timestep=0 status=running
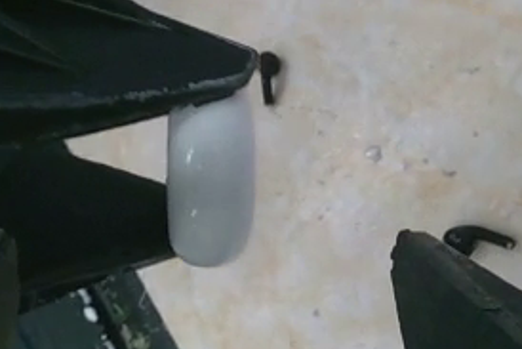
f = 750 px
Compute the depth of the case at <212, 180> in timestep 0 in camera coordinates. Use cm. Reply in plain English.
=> It's 16.2 centimeters away.
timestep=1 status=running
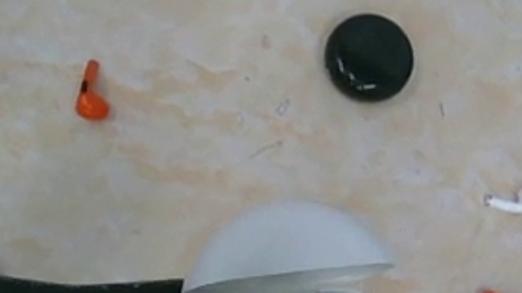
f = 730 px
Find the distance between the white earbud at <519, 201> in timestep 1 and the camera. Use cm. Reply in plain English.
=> 41.0 centimeters from the camera.
